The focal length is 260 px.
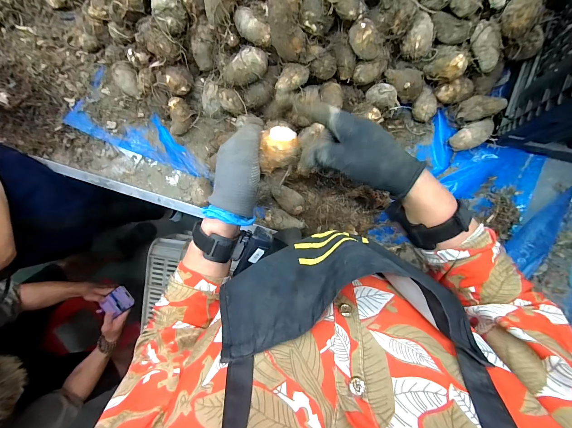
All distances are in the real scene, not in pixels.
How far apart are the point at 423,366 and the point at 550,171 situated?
498 millimetres

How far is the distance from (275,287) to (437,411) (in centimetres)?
15.1

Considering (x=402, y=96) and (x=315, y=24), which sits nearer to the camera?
(x=315, y=24)

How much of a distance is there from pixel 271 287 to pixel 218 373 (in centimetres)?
8.4

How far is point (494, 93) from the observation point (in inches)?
17.45

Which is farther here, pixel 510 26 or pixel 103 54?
pixel 103 54

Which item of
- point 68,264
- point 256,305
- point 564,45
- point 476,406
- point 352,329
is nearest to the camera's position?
point 476,406

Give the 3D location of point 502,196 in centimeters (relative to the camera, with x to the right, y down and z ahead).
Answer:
(38.5, -3.2, 46.4)

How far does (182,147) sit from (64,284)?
35.40 inches

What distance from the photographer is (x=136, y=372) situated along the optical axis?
0.263 meters

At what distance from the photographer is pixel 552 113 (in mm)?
318

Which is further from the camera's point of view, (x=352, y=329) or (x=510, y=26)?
(x=510, y=26)

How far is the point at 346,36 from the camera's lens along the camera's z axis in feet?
1.249

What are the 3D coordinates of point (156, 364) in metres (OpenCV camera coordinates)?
(-0.130, 0.151, 0.261)

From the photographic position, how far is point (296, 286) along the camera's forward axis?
0.833ft

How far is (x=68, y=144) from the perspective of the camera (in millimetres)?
547

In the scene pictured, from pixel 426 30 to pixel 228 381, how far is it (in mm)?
516

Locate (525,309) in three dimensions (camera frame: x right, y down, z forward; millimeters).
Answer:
(244, 97, 266)

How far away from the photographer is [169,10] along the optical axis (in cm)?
37.7

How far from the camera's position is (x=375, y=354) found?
20.5 centimetres

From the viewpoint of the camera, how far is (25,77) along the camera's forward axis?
0.513m

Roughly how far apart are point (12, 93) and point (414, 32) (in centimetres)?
74.8

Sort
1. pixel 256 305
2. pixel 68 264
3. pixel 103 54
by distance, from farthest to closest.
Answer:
pixel 68 264 > pixel 103 54 > pixel 256 305
